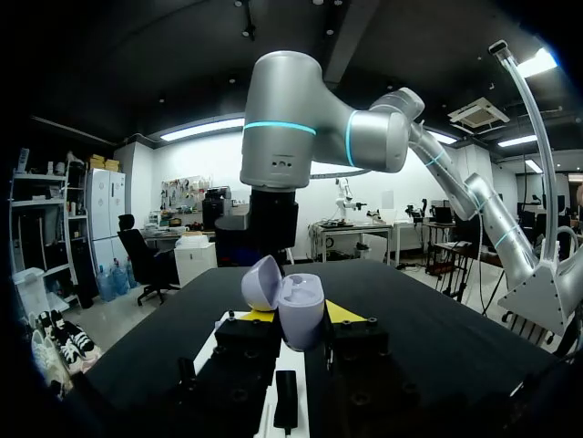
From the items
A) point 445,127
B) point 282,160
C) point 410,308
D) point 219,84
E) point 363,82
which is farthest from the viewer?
point 445,127

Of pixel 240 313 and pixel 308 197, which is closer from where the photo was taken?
pixel 240 313

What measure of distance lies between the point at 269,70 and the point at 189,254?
7.278 ft

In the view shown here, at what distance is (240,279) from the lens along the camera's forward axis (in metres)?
0.58

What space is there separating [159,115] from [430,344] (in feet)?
13.78

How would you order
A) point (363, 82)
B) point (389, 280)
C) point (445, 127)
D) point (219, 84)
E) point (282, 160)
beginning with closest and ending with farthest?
1. point (282, 160)
2. point (389, 280)
3. point (219, 84)
4. point (363, 82)
5. point (445, 127)

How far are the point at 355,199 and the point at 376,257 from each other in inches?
40.73

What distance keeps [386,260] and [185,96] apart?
14.236 ft

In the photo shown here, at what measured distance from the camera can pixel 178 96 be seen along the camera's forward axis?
221.2 centimetres

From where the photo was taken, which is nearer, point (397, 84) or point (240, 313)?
point (240, 313)

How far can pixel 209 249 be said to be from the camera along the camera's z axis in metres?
2.07

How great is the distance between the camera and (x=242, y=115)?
2469 millimetres

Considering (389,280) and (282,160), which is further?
(389,280)

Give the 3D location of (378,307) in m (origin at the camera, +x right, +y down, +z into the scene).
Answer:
(0.157, 0.166, 0.366)

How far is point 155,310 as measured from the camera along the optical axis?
32.6 centimetres

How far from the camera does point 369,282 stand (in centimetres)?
51.4

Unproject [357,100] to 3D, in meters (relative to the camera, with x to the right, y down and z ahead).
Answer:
(0.896, -2.196, 2.656)

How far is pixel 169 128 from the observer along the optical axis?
2383mm

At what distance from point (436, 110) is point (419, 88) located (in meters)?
0.73

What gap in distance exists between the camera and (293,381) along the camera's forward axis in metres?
0.15

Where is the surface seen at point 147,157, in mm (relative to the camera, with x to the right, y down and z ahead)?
(-3154, -1448, 2671)

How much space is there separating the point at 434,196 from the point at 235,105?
406.4cm

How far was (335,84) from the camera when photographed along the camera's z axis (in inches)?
90.04
